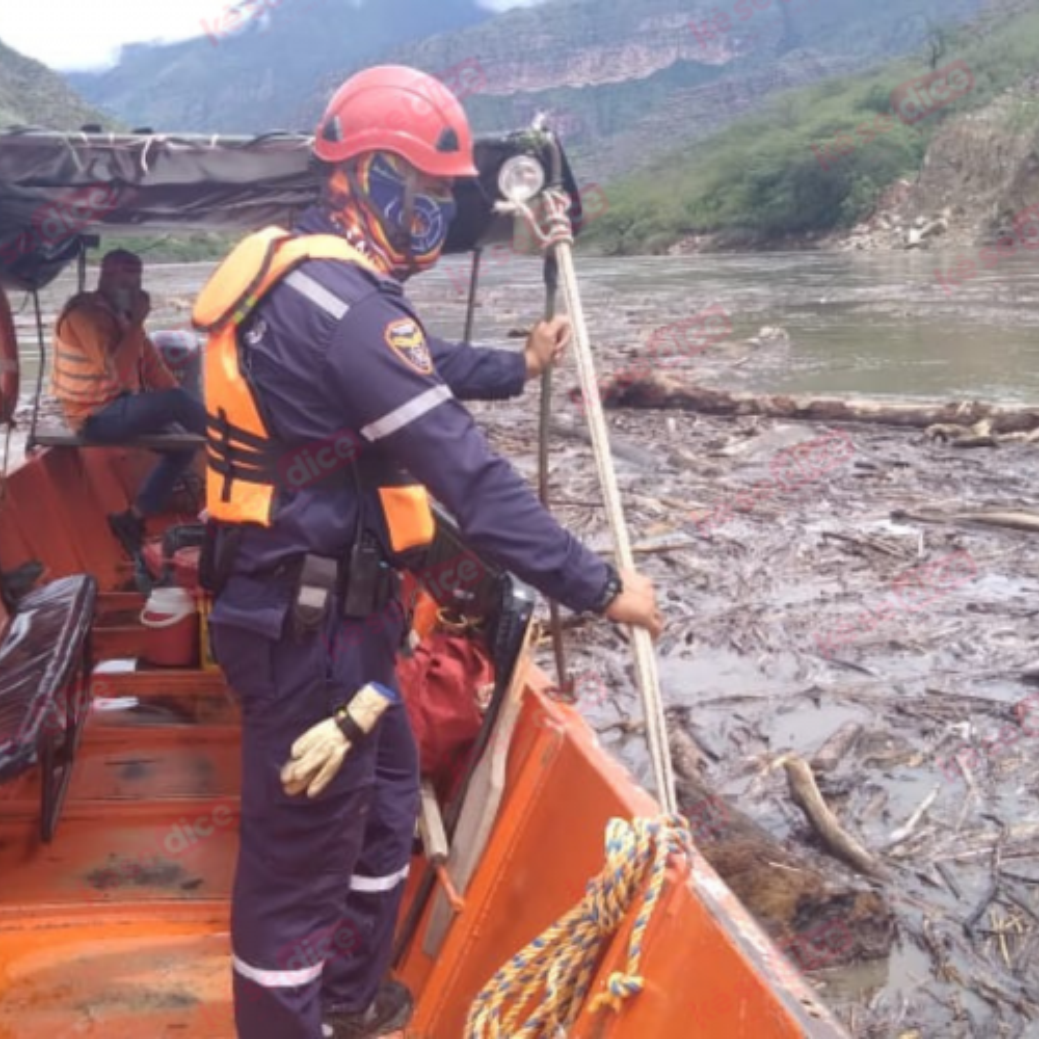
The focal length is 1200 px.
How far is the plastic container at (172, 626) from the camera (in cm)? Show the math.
Edges: (168, 585), (168, 667)
Actual size ≈ 30.2 cm
Apparent size = 667 - 585 = 82 px
Depth = focal length · actual size / apparent size = 1200 · 30.2 / 82 = 442.0 cm
